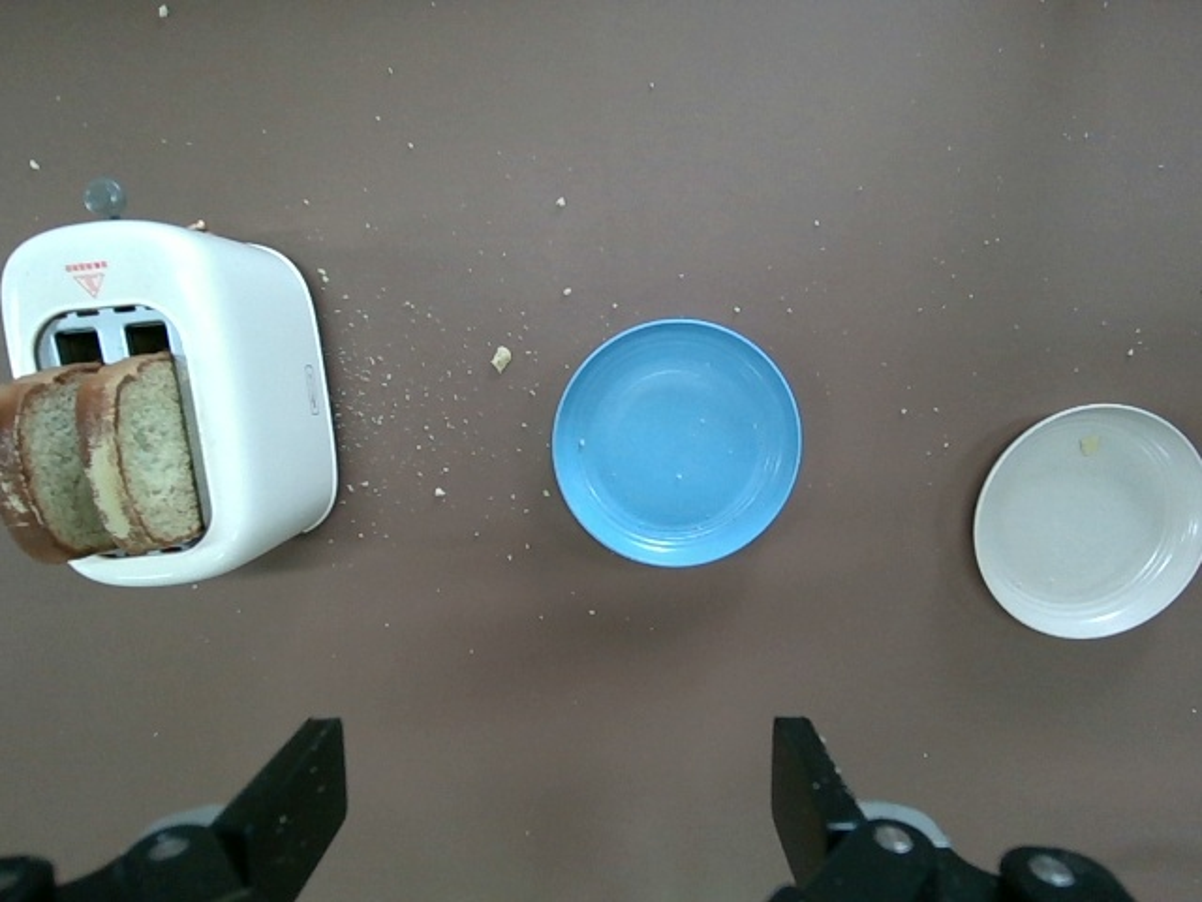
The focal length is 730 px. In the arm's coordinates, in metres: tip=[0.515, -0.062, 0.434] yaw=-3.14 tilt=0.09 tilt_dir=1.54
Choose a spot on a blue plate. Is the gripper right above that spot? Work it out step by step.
Blue plate: pixel (678, 421)
Going straight down, the gripper lands at: (596, 443)
Error right in the picture ≈ 0.067 m
Error up in the picture ≈ 0.016 m
Picture right, in the arm's axes = (cos(yaw), sin(yaw)) = (cos(-3.14), sin(-3.14)) = (-1.000, -0.002)
Picture up, in the arm's axes = (-sin(yaw), cos(yaw)) = (0.002, -1.000)
Move = error right × picture right + error up × picture up = 0.067 × (-1.000, -0.002) + 0.016 × (0.002, -1.000) = (-0.067, -0.016) m
New position = tip + move = (0.515, -0.062) + (-0.067, -0.016) = (0.448, -0.078) m
Length of the move = √((-0.067)² + (-0.016)²) = 0.069 m
Lined up (within 0.02 m)? 0.069 ≥ 0.02, so no
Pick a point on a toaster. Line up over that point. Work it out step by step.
Toaster: pixel (115, 290)
Going straight down, the gripper lands at: (596, 443)
Error right in the picture ≈ -0.277 m
Error up in the picture ≈ 0.119 m
Picture right, in the arm's axes = (cos(yaw), sin(yaw)) = (cos(-3.14), sin(-3.14)) = (-1.000, -0.002)
Picture up, in the arm's axes = (-sin(yaw), cos(yaw)) = (0.002, -1.000)
Move = error right × picture right + error up × picture up = -0.277 × (-1.000, -0.002) + 0.119 × (0.002, -1.000) = (0.277, -0.118) m
New position = tip + move = (0.515, -0.062) + (0.277, -0.118) = (0.792, -0.180) m
Length of the move = √(0.277² + (-0.118)²) = 0.301 m
Lined up already (within 0.02 m)? 0.301 ≥ 0.02, so no
